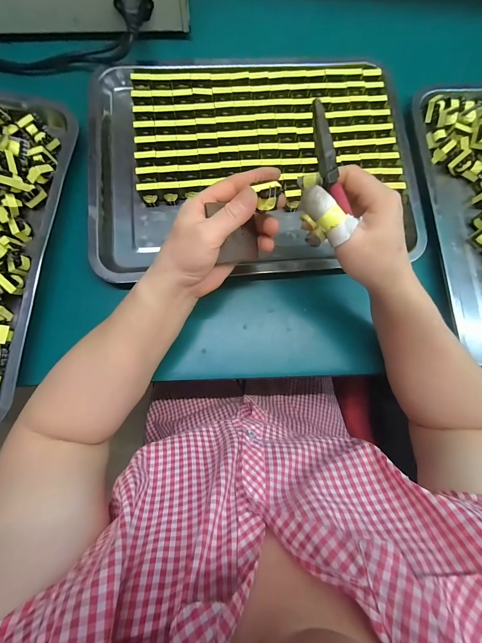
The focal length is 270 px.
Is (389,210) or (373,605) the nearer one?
(373,605)

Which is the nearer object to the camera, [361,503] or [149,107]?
[361,503]

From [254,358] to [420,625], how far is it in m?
0.224

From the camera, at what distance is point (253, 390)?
19.58 inches

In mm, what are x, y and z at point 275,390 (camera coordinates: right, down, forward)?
(65, 129, 509)

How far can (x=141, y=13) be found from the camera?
32.7 centimetres

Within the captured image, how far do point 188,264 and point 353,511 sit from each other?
0.225 m

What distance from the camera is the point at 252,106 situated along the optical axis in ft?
1.131

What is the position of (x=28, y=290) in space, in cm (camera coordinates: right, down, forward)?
(-22.4, -3.3, 28.6)

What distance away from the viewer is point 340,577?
154 millimetres

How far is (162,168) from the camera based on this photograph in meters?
0.323

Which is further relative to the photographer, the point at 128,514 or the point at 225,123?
the point at 225,123

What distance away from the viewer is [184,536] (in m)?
0.192

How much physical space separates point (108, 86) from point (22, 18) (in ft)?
0.489

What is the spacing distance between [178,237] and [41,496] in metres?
0.218

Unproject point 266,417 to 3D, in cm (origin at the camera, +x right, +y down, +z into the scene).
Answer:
(3.8, 14.1, 40.2)

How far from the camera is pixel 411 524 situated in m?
0.198

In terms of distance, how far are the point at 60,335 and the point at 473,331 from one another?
483mm

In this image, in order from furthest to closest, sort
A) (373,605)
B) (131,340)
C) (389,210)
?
(131,340), (389,210), (373,605)

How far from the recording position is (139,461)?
0.242 m

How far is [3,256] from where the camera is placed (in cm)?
28.6

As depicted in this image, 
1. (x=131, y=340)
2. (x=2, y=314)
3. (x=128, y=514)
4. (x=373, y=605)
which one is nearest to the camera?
(x=373, y=605)

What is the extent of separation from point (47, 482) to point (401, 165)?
48.7cm
